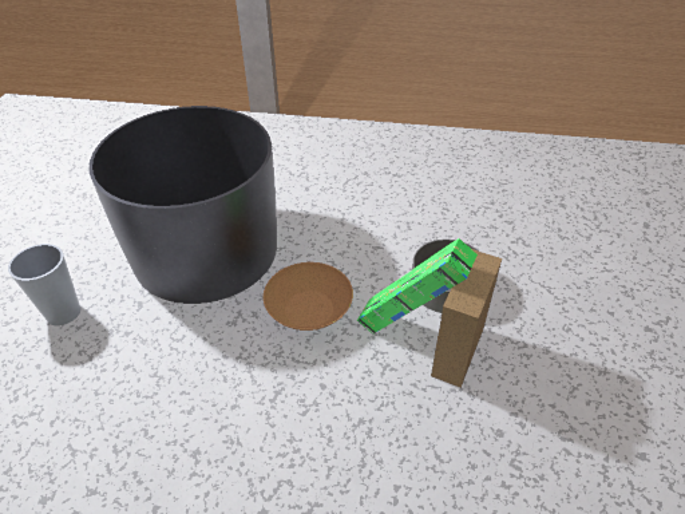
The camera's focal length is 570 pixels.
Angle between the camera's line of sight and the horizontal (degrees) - 44 deg
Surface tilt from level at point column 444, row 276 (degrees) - 90 deg
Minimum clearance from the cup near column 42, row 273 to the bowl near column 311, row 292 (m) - 0.275 m
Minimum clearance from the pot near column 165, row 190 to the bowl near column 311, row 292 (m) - 0.035 m
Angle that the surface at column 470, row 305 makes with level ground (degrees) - 0 deg
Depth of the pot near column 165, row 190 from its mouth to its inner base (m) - 0.192 m
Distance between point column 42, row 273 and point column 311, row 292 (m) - 0.394 m
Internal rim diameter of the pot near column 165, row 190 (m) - 0.247 m
